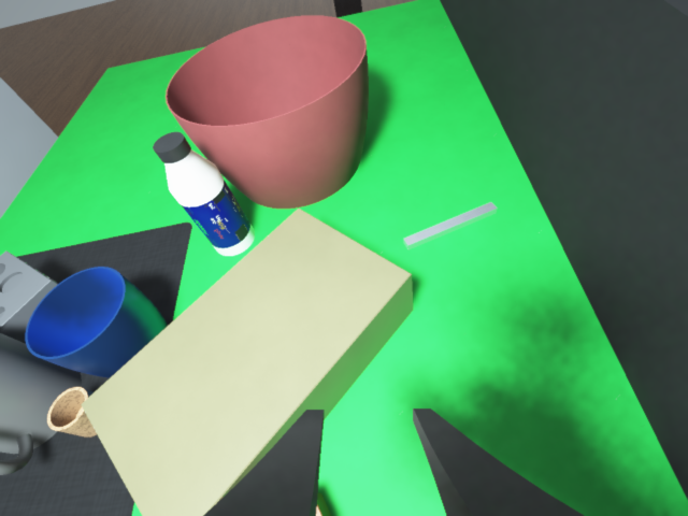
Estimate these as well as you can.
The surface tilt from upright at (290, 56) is 7 deg.
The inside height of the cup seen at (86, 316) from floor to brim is 8cm.
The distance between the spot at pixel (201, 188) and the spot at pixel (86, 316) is 18cm.
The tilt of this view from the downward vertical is 37 deg.
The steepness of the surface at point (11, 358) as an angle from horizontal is 90 deg.
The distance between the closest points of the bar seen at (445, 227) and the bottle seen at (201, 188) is 18cm.
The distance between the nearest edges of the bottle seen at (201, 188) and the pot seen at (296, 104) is 1cm.
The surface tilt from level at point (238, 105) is 78 deg.
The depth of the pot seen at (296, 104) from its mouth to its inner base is 14cm.
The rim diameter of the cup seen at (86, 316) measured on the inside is 9cm.
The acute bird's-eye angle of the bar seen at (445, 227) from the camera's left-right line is 21 deg.
